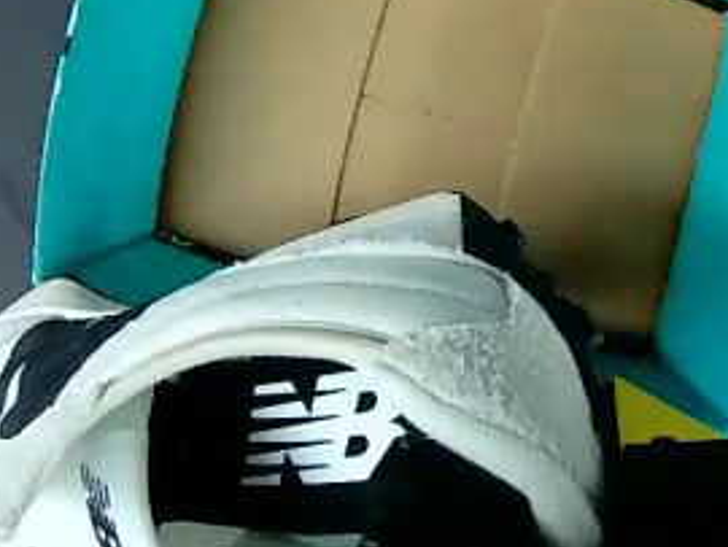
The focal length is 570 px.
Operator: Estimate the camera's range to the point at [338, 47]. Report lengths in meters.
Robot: 0.376 m
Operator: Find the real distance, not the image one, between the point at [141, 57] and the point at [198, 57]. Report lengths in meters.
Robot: 0.069 m
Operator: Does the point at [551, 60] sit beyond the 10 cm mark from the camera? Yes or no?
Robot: yes
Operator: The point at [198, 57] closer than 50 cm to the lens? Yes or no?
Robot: yes
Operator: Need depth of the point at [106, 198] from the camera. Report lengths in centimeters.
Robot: 33.9 cm
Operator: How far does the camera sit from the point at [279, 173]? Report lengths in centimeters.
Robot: 40.1 cm
